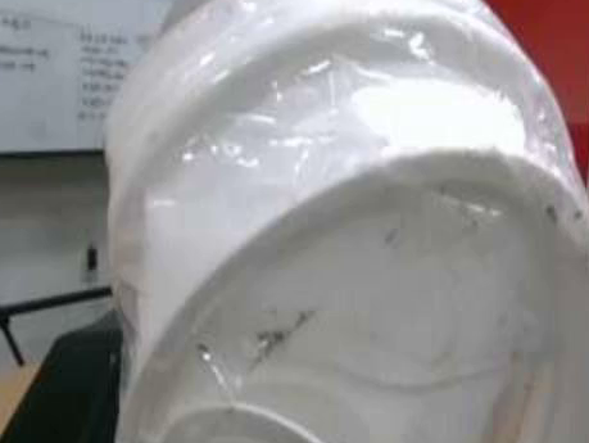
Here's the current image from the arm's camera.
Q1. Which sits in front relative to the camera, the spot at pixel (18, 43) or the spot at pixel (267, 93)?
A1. Should be the spot at pixel (267, 93).

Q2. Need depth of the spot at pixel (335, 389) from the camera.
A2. Somewhere near 0.087 metres.

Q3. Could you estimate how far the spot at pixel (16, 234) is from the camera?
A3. Approximately 2.535 metres.

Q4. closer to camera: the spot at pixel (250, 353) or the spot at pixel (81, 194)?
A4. The spot at pixel (250, 353) is closest.

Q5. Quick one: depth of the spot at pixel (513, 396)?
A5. The camera is 0.092 metres from the spot at pixel (513, 396).

